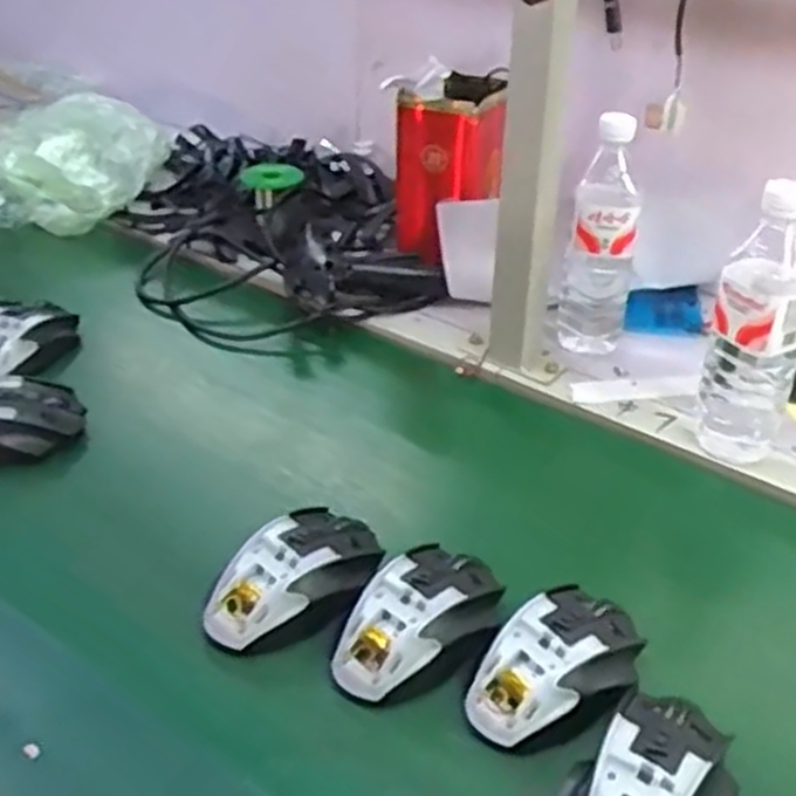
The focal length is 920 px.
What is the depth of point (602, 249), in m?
0.823
